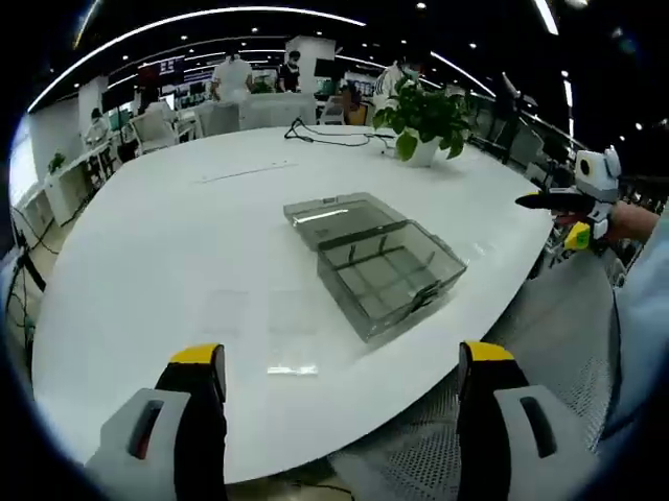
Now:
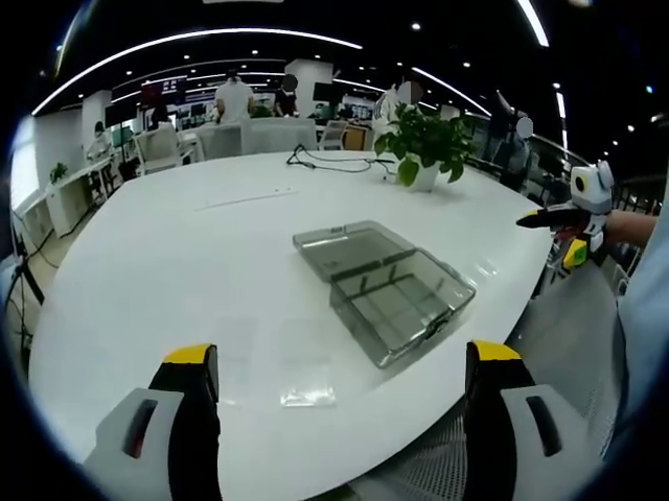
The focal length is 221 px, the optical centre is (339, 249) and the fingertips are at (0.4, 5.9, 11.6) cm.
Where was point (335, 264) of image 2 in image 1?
[323, 232]
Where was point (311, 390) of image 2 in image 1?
[297, 362]
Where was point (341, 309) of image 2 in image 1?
[328, 279]
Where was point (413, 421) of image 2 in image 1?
[397, 396]
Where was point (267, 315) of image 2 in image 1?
[254, 287]
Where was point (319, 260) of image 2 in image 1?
[308, 228]
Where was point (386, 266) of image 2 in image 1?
[376, 237]
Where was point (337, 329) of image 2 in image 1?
[323, 299]
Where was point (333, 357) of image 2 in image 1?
[319, 328]
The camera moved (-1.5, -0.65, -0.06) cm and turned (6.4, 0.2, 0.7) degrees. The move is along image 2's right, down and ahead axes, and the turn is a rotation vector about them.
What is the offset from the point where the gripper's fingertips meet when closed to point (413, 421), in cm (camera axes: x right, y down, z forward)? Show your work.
Match in image 1: (397, 396)
Lens distortion: too large to triangulate
Depth ≈ 15.4 cm
Right of the camera ≈ 7.0 cm
Down from the camera ≈ 16.4 cm
From the fingertips = (right, down, depth) - fingertips = (7.0, 16.4, 15.4) - (0.4, 5.9, 11.6) = (6.6, 10.5, 3.8) cm
Would the fingertips close on that exact spot? no
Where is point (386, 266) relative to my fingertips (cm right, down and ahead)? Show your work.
Match in image 1: (376, 237)
Lens distortion: small
Corrected for the turn = (376, 237) rotated by (-6.4, -0.2, -0.7) degrees = (375, 261)
Shift in x = 375 - 386 = -11 px
Pixels from centre = 375 - 339 = 36 px
Depth = (focal length * move right - pixels from centre * move ahead) / shift = (221 * (-1.5) - 36 * (-0.06)) / (-11) = (-331.5 - (-2.16)) / (-11) = -329.34 / (-11) = 29.9 cm
Right of the camera = (x - centre x) * depth / focal length = (386 - 339) * 29.9 / 221 = 6.4 cm
Down from the camera = (y - centre y) * depth / focal length = (266 - 249) * 29.9 / 221 = 2.3 cm
From the fingertips = (right, down, depth) - fingertips = (6.4, 2.3, 29.9) - (0.4, 5.9, 11.6) = (6.0, -3.6, 18.3) cm
Would the fingertips close on that exact spot? no
